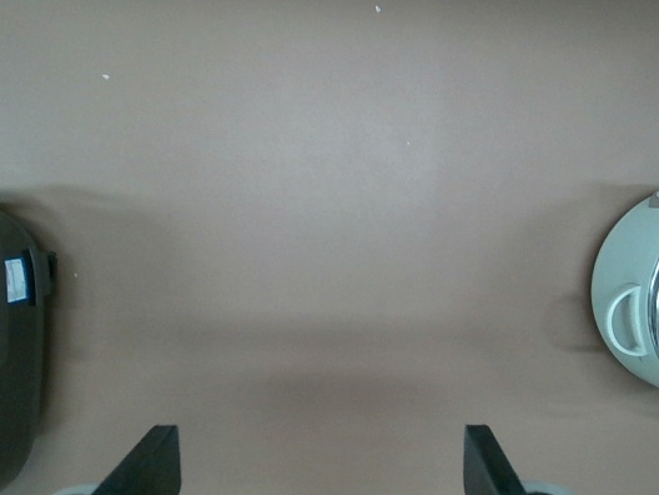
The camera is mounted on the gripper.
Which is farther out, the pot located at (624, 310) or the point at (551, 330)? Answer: The point at (551, 330).
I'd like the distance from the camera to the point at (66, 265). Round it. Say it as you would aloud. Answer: Twenty-four inches.
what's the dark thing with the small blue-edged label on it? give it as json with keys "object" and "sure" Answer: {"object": "a dark rounded object, only partly in view, so it's hard to say exactly what it is", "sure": false}
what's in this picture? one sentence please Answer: a mostly empty grayish-beige surface with a dark rounded object cut off at the left edge, a pale green round thing with a handle cut off at the right edge, and two dark gripper fingers at the bottom.
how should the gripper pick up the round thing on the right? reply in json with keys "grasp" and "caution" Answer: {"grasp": "move right until more of it is in view, then close the fingers around the loop handle on its side", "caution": "lift slowly and keep it level, since it's cut off by the frame and any contents can't be seen"}
